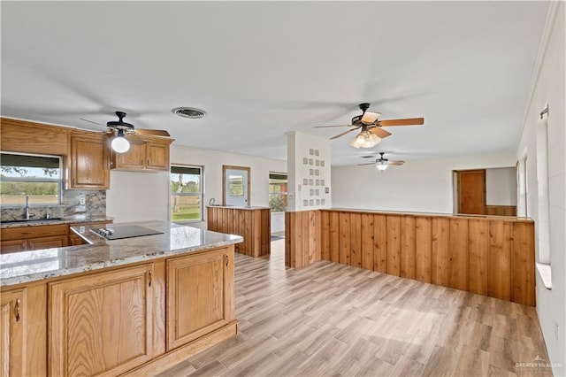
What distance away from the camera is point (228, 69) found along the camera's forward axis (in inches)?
87.8

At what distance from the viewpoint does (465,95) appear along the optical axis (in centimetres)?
281

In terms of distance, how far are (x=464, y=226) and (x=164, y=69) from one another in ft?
12.7

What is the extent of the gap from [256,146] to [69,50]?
4.02m

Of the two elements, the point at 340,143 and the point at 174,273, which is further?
the point at 340,143

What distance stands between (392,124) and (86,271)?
9.66 ft

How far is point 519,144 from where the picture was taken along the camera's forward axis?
4973 mm

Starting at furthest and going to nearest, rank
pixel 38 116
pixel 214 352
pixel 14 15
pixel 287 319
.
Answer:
pixel 38 116
pixel 287 319
pixel 214 352
pixel 14 15

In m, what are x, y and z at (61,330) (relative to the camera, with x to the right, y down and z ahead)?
(-1.27, 0.81, 1.52)

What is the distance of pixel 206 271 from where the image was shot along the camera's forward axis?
85.9 inches

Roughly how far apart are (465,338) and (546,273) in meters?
0.87

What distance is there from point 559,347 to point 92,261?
2.90 m

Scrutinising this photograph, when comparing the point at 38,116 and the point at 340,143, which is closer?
the point at 38,116

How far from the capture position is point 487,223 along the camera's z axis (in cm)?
328

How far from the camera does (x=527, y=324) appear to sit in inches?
99.6

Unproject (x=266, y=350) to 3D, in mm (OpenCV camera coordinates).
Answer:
(-133, 1318, 2154)

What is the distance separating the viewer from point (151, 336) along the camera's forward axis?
1.88m

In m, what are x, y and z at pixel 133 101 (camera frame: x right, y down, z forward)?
(-1.66, -0.96, 2.94)

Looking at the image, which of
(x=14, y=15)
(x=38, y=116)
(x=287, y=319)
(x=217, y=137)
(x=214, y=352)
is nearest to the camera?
(x=14, y=15)

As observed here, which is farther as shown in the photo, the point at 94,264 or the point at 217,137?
the point at 217,137

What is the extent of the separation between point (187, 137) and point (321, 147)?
8.18ft

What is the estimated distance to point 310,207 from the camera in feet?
15.7

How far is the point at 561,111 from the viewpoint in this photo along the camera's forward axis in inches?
59.2
